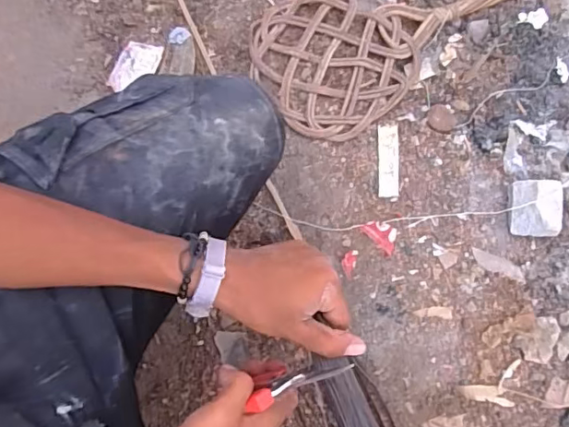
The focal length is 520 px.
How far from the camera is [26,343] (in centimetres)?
42.0

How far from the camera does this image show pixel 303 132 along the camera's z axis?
0.730 m

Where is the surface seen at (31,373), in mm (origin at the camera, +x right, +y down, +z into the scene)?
(-190, 122, 416)

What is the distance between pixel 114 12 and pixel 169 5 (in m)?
0.082

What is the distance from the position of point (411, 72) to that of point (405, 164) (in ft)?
0.455

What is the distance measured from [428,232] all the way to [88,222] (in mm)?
443

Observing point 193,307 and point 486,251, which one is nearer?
point 193,307

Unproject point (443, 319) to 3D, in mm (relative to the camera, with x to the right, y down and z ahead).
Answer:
(205, 136, 653)

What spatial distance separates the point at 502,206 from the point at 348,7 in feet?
1.193

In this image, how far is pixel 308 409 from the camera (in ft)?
2.210

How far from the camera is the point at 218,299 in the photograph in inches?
16.38

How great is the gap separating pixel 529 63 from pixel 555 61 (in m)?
0.040

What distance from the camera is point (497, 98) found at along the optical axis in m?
0.742

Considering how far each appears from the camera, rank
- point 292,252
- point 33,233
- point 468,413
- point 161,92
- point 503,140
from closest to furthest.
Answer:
point 33,233
point 292,252
point 161,92
point 468,413
point 503,140

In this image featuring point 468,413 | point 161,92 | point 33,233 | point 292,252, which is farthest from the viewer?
point 468,413

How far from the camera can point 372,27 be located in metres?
0.761

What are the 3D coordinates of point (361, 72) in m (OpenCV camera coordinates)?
(0.112, -0.203, 0.747)

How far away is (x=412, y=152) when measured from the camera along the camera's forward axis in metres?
0.722

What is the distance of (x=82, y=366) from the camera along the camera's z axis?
0.431 metres

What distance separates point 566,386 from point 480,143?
34.0 centimetres

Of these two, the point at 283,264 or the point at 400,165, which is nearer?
the point at 283,264

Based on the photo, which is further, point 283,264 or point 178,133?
point 178,133

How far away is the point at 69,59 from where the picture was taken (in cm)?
80.3
